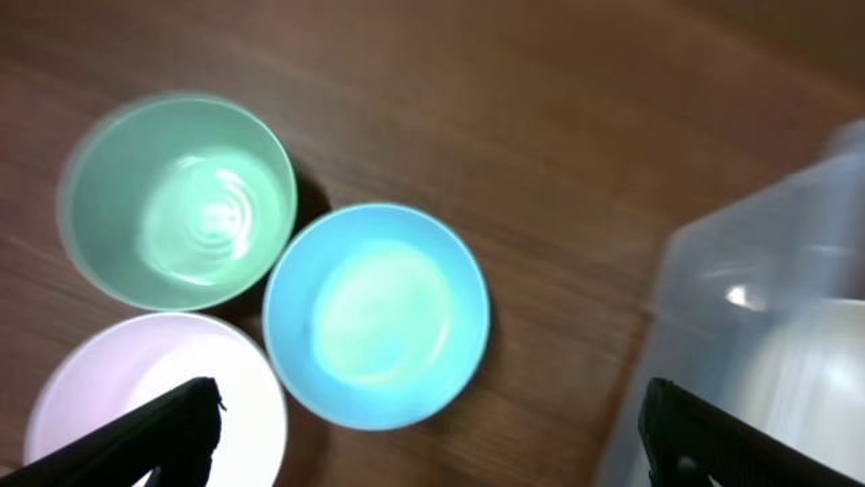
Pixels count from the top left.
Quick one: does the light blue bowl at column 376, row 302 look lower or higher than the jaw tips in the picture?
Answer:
Higher.
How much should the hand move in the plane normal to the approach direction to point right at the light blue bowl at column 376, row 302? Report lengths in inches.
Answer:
1 to the left, 3 down
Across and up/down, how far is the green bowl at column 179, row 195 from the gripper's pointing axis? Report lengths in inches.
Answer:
6 to the left, 1 down
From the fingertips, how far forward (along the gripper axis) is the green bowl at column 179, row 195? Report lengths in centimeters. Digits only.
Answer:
19
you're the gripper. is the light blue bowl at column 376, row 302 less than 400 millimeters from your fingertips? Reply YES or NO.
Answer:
YES.
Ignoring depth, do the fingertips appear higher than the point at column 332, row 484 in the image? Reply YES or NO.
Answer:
YES.
